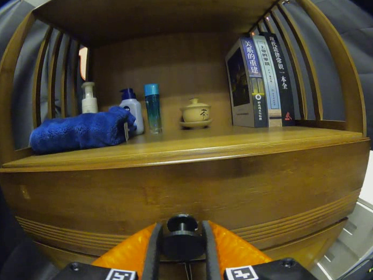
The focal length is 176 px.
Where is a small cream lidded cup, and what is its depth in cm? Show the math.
Pixel: (195, 112)
Edge pixels: (181, 113), (209, 113)
Size in pixels = 209 - 181 = 28 px
Real size ≈ 7.1 cm
Distance = focal length × real size / size in pixels = 176 × 7.1 / 28 = 44.6 cm
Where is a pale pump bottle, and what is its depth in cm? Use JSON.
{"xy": [89, 98], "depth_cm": 41.7}
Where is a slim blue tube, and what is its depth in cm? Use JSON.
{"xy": [152, 107], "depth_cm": 43.4}
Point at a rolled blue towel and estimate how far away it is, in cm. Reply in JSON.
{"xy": [77, 131], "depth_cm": 22.9}
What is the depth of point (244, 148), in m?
0.157
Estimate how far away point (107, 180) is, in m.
0.159
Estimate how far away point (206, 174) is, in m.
0.157
